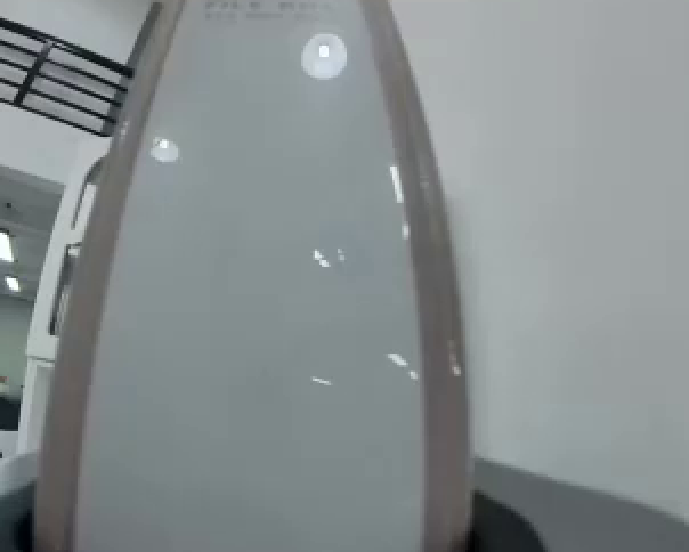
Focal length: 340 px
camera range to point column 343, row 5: 10 cm.
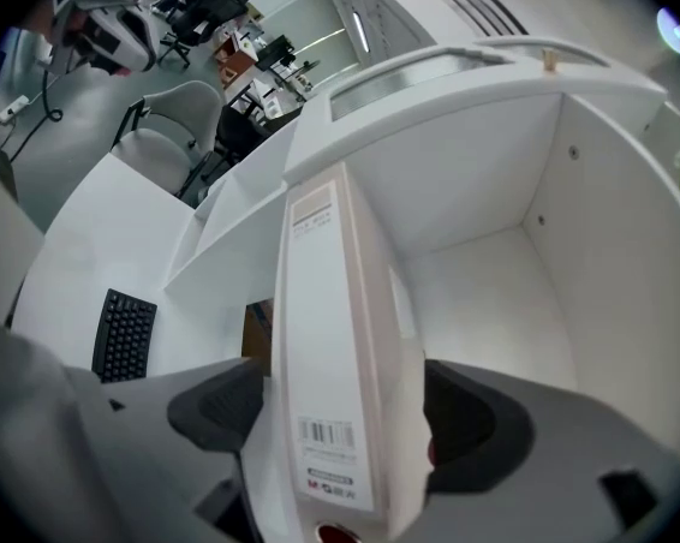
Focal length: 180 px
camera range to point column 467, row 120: 11 cm.
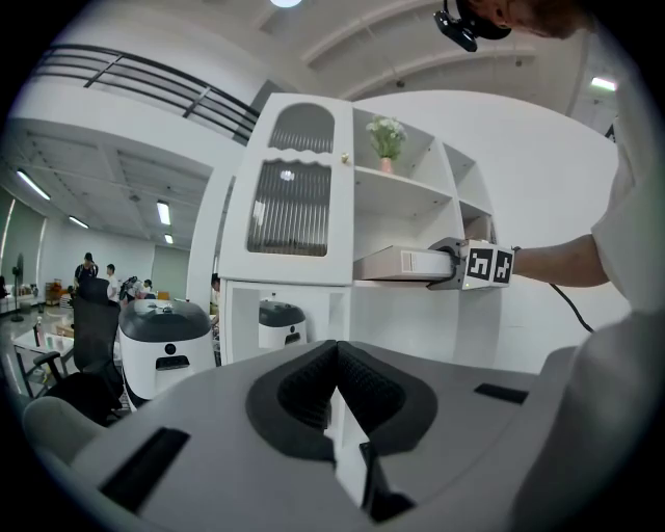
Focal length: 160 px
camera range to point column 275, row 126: 36 cm.
